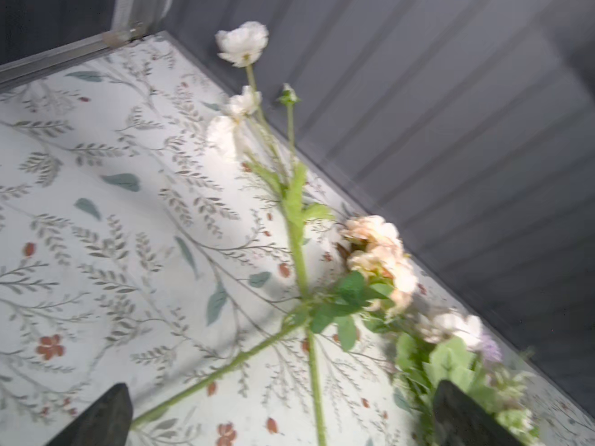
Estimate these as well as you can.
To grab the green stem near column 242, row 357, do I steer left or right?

Left

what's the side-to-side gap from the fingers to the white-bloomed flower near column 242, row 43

Left: 4.3 centimeters

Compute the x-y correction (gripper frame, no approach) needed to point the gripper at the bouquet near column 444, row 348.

Right: 15.6 centimeters, then down: 14.0 centimeters

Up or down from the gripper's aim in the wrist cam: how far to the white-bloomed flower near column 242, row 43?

Up: 10.5 centimeters

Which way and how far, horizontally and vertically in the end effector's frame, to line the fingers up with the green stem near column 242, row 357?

Left: 3.1 centimeters, then down: 11.5 centimeters

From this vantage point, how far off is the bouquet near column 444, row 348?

Approximately 28.8 centimeters

